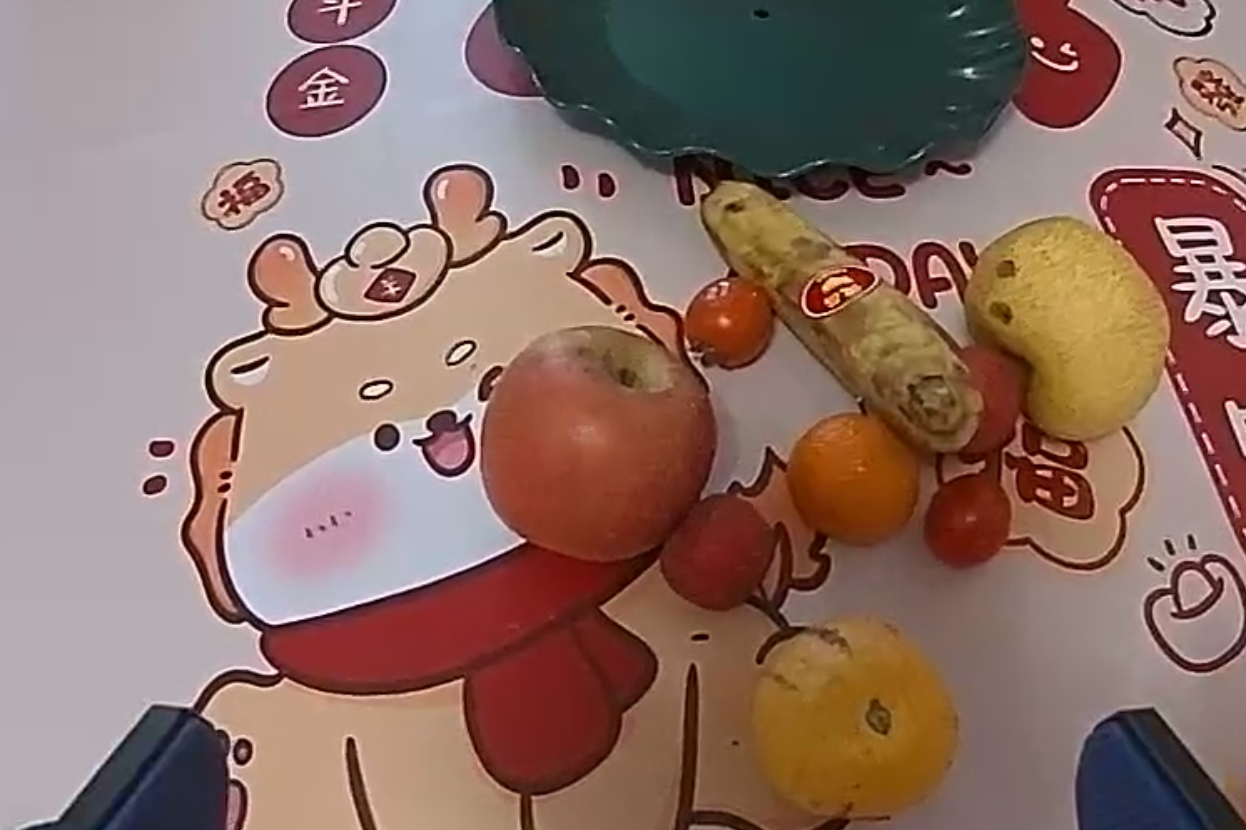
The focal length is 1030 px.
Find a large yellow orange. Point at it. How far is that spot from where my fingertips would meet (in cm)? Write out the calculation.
Where the fingertips would meet: at (637, 697), depth ≈ 13.1 cm
Large yellow orange: at (852, 718), depth ≈ 23.8 cm
Ahead = object depth − fingertip depth = 23.8 − 13.1 = 10.7 cm
Right of the fingertips ≈ 5.2 cm
Down from the fingertips ≈ 3.5 cm
Distance = √(ahead² + right² + down²) = √(10.7² + 5.2² + 3.5²) = 12.4 cm
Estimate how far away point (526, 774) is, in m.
0.28
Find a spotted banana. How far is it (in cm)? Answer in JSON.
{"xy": [849, 321], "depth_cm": 31.2}
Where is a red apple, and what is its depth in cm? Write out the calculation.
Pixel: (598, 438)
Edges: (544, 548), (650, 336)
Apparent span = √((650 − 544)² + (548 − 336)²) = 237 px
True span ≈ 6.8 cm
Depth = focal length × true span / apparent span = 1030 × 6.8 / 237 = 29.6 cm
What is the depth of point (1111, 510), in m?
0.32
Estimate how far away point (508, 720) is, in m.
0.28
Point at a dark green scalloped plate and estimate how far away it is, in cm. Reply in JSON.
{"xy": [760, 20], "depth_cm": 44.3}
